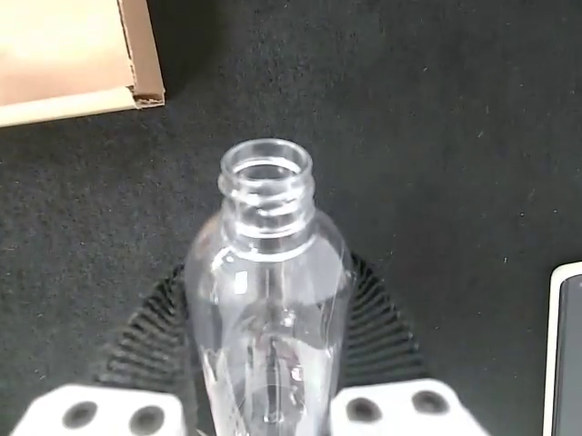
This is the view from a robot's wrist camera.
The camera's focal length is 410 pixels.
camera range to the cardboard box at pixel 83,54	18.6 centimetres
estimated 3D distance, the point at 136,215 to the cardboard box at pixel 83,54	7.8 centimetres
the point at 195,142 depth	20.1 centimetres
